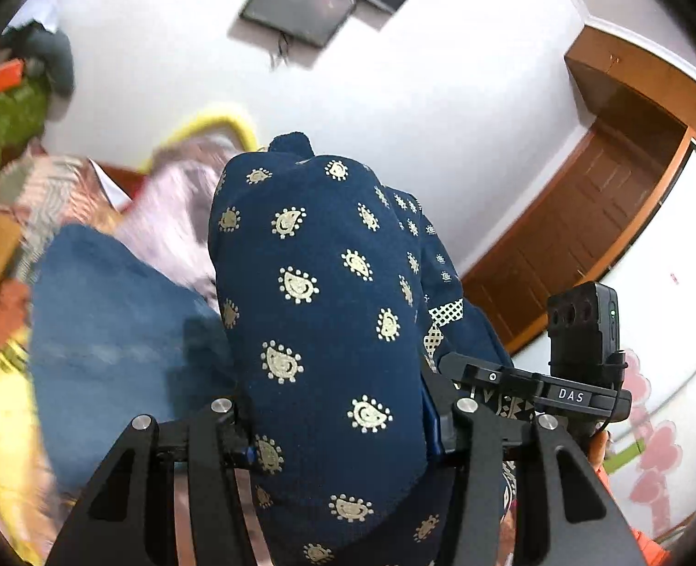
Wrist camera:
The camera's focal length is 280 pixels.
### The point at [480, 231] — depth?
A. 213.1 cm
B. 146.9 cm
A

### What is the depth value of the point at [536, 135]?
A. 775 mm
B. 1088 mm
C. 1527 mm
C

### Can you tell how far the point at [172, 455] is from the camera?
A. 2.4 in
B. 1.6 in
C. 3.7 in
A

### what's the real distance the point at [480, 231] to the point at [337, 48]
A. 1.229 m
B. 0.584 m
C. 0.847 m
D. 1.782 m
D

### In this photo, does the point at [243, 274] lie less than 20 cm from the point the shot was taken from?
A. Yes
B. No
A

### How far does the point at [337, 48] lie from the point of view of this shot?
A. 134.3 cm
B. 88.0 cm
B

